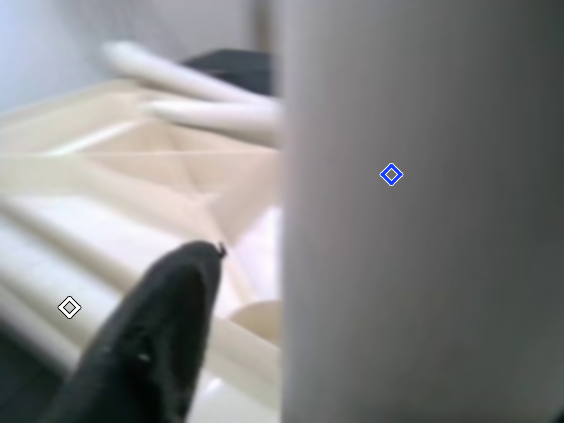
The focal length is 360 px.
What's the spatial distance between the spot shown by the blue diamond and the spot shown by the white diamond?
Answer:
18.5 cm
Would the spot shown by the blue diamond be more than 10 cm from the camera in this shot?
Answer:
No
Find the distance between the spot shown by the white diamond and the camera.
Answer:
18.4 cm
